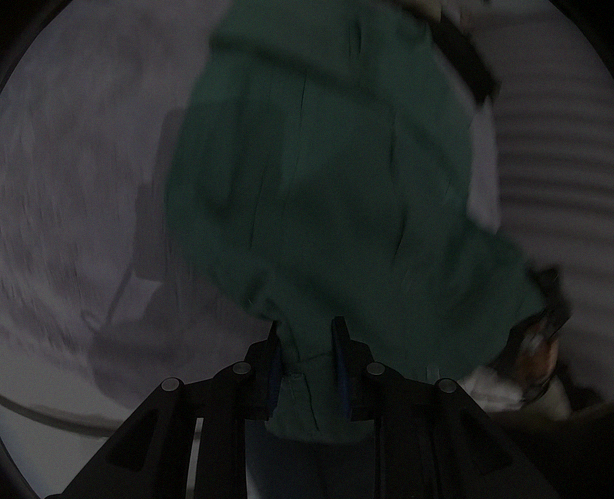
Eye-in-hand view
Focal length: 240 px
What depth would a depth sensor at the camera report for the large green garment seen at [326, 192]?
roughly 167 millimetres
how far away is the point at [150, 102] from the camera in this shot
roughly 144 millimetres
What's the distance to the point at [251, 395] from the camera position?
roughly 64 millimetres
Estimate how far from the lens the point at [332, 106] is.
roughly 162 millimetres
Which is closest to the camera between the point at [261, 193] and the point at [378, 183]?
the point at [261, 193]
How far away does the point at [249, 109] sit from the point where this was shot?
roughly 145 millimetres
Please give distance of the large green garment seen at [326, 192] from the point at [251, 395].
roughly 142 millimetres
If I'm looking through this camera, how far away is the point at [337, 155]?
roughly 167 millimetres
